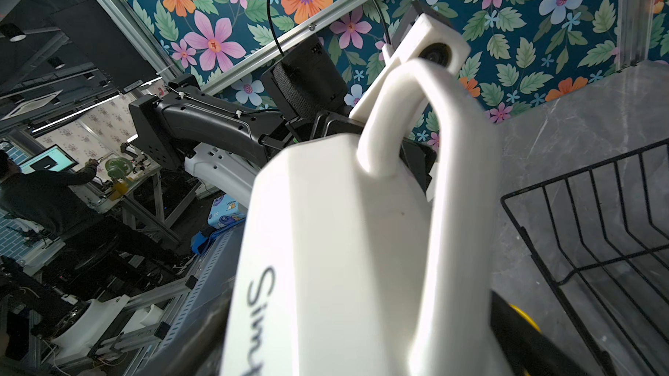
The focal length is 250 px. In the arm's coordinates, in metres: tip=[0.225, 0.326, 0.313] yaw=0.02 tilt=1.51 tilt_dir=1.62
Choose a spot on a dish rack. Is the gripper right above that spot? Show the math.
Dish rack: pixel (633, 243)
Going straight down, the gripper lands at: (357, 302)
Error right in the picture: about 0.256 m
Error up in the picture: about 0.162 m
Picture right, in the arm's axes = (cos(yaw), sin(yaw)) = (cos(0.02), sin(0.02)) = (1.000, 0.020)
Picture up, in the arm's axes = (-sin(yaw), cos(yaw)) = (-0.020, 1.000)
Move = error right * picture right + error up * picture up = 0.256 * (1.000, 0.020) + 0.162 * (-0.020, 1.000) = (0.253, 0.167) m
Goal = tip + move = (0.225, 0.326) + (0.253, 0.167) = (0.478, 0.493) m
Distance to move = sqrt(0.253^2 + 0.167^2) = 0.303 m
Lined up (within 0.02 m)? 0.303 >= 0.02, so no
